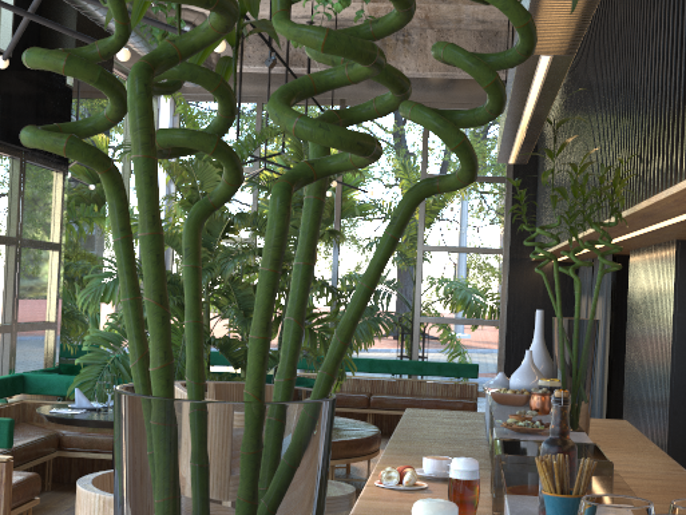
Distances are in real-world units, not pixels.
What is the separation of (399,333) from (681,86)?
375 inches

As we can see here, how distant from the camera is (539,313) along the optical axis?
5.20m

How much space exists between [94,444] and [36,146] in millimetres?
8105

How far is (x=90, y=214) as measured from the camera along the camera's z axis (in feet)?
33.5

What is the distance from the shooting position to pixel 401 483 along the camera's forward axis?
3.70 metres

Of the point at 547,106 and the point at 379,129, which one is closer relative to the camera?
the point at 547,106

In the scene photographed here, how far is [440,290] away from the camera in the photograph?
44.3 feet

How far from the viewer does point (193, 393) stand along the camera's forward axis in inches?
45.4

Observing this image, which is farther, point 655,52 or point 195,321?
point 655,52

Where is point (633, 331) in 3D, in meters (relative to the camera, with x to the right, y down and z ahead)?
(2.14, 0.54, 8.69)

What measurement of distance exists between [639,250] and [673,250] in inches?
56.4

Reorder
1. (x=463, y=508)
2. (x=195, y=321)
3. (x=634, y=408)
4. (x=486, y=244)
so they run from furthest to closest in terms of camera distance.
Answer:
1. (x=486, y=244)
2. (x=634, y=408)
3. (x=463, y=508)
4. (x=195, y=321)

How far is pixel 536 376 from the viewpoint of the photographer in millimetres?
4986

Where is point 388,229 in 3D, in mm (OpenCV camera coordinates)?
(42, -26, 1085)

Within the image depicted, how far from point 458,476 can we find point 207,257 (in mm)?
7442

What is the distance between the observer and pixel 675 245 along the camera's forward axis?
23.1 ft

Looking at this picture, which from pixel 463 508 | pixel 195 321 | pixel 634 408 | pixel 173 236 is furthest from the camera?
pixel 173 236

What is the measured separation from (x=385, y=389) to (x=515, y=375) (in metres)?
8.43

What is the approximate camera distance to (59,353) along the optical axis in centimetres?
959

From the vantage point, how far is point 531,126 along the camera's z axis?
456cm

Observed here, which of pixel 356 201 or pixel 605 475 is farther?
pixel 356 201

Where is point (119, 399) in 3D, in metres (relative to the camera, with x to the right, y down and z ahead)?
(-0.19, 0.12, 1.04)

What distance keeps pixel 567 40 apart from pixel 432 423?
9.14ft
